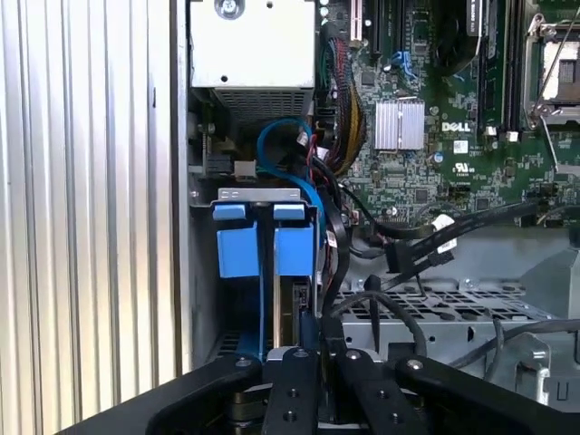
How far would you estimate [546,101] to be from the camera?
319 millimetres

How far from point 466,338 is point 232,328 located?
0.182 metres

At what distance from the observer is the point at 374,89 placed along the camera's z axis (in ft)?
1.047

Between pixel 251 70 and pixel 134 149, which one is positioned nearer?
pixel 251 70

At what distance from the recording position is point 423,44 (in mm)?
316

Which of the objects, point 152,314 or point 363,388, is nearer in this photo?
point 363,388

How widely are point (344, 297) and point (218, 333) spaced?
11.6cm

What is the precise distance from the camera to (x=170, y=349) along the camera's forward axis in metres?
0.351

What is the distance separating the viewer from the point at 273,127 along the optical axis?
0.246m

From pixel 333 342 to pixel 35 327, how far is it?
1.135 ft

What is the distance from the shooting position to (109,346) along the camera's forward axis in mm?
351

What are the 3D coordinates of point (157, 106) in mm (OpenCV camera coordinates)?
(-127, -109, 339)

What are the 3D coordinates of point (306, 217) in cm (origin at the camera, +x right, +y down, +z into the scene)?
(0.9, -0.2, 19.7)

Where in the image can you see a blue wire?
(261, 148)

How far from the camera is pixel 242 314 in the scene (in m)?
0.328

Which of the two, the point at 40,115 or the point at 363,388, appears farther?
the point at 40,115

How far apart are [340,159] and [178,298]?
0.149 meters

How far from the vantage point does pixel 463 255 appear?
1.131ft

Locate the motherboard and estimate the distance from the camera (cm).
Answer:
(426, 144), 32.4 cm
